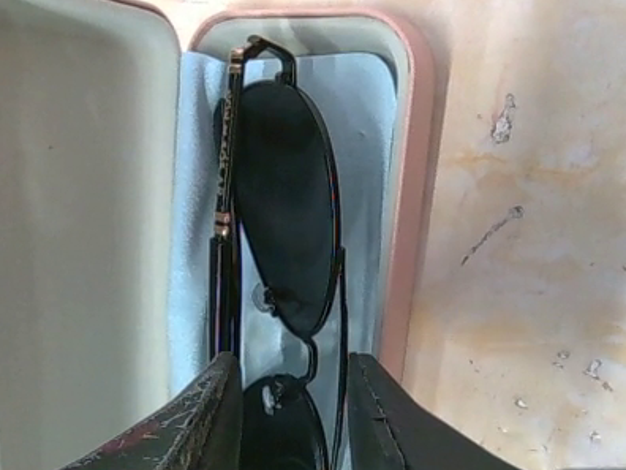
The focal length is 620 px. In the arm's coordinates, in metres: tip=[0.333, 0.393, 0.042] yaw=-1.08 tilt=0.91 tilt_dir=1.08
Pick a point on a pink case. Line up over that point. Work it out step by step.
Pink case: at (19, 7)
Spot straight below the gripper: (325, 353)
Error right in the image ≈ -0.036 m
Error up in the image ≈ 0.076 m
Image right, in the arm's axes = (cos(yaw), sin(yaw)) = (cos(-1.08), sin(-1.08)) = (0.471, -0.882)
Image up, in the arm's axes = (-sin(yaw), cos(yaw)) = (0.882, 0.471)
Move = error right × image right + error up × image up = -0.036 × (0.471, -0.882) + 0.076 × (0.882, 0.471) = (0.050, 0.068) m
New position = tip + move = (0.333, 0.393) + (0.050, 0.068) = (0.383, 0.461) m
Distance to move = √(0.050² + 0.068²) = 0.084 m
Already lined up (within 0.02 m)? 0.084 ≥ 0.02, so no
